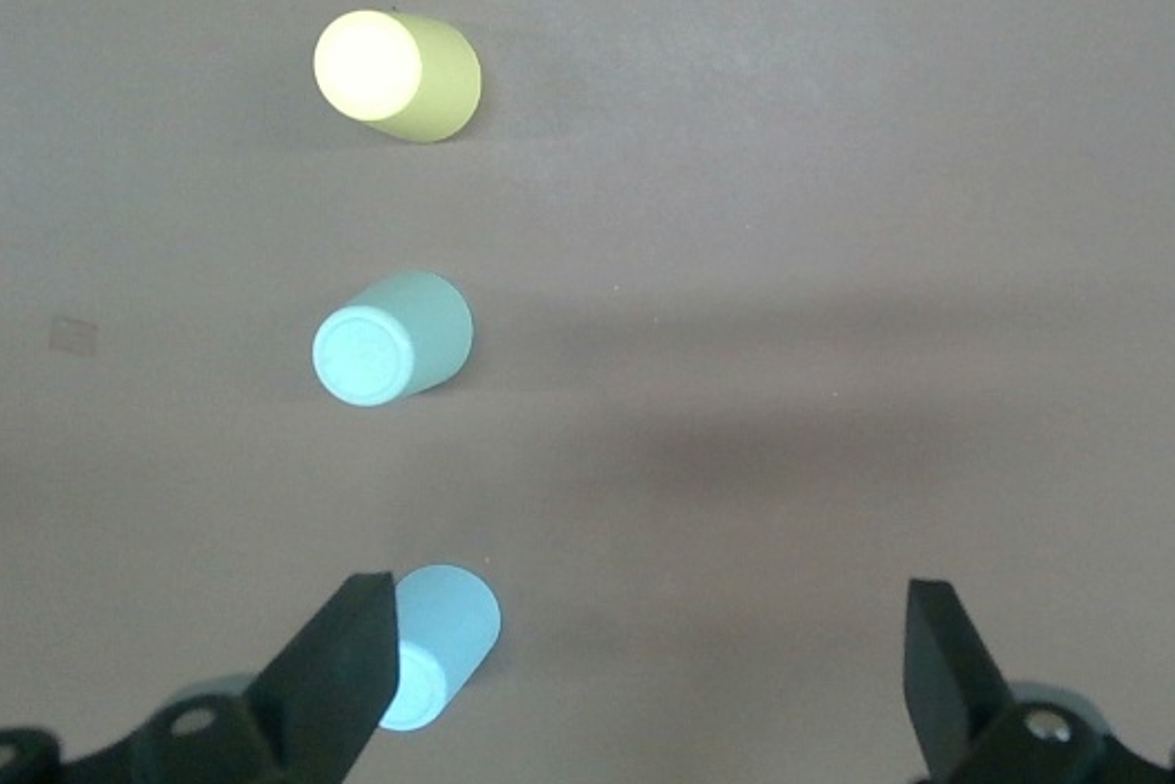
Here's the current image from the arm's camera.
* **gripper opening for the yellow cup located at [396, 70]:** 63 mm.
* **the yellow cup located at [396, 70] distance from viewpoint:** 447 mm.
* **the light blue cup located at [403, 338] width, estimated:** 65 mm.
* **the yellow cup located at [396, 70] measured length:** 98 mm.
